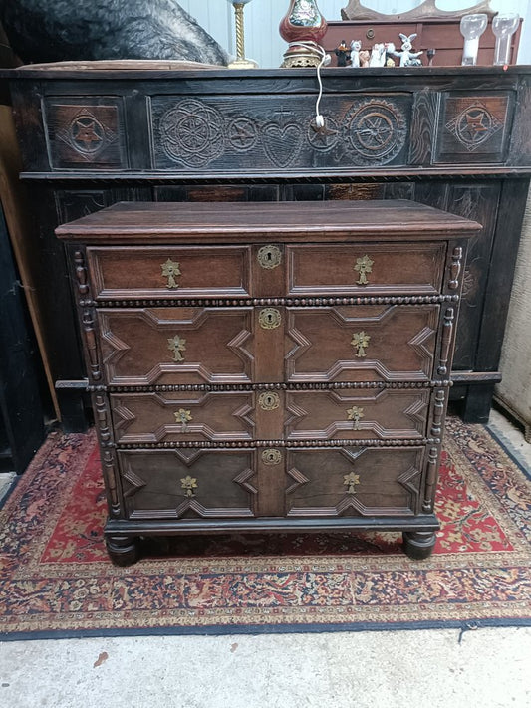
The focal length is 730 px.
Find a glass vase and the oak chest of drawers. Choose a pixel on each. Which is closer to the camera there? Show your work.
Glass vase: pixel (504, 36), depth ~ 234.8 cm
Oak chest of drawers: pixel (269, 364), depth ~ 185.5 cm
Comparison: 185.5 < 234.8
Closer: oak chest of drawers
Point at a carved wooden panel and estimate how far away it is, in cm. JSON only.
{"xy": [279, 132], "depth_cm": 228.9}
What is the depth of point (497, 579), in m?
1.985
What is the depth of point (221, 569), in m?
2.026
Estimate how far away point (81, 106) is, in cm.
225.6
